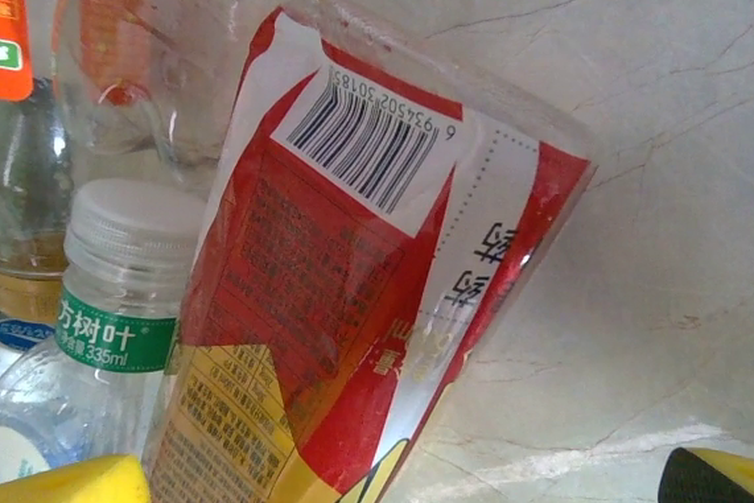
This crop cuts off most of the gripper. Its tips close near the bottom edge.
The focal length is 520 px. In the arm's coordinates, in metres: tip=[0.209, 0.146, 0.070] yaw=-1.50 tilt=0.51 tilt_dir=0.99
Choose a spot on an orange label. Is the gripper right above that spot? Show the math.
Orange label: at (3, 24)
Going straight down, the gripper lands at: (489, 373)
Error right in the picture ≈ -0.109 m
Error up in the picture ≈ 0.094 m
Picture right, in the arm's axes = (cos(yaw), sin(yaw)) = (cos(-1.50), sin(-1.50)) = (0.071, -0.997)
Picture up, in the arm's axes = (-sin(yaw), cos(yaw)) = (0.997, 0.071)
Move = error right · picture right + error up · picture up = -0.109 · (0.071, -0.997) + 0.094 · (0.997, 0.071) = (0.086, 0.115) m
Goal = tip + move = (0.209, 0.146) + (0.086, 0.115) = (0.295, 0.261) m
Distance to move = √(0.086² + 0.115²) = 0.144 m
Lined up (within 0.02 m)? 0.144 ≥ 0.02, so no
